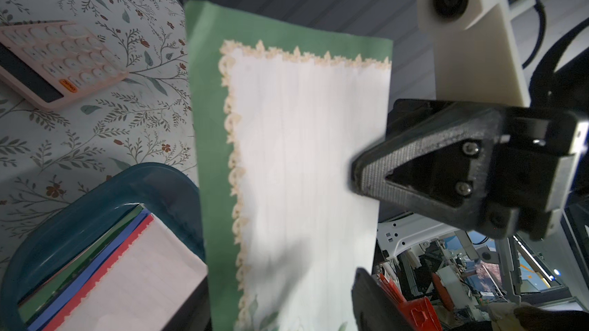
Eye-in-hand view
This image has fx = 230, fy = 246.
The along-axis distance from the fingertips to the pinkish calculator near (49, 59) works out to 208 millimeters.
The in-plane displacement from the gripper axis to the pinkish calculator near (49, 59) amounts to 263 millimeters to the left and 54 millimeters up.
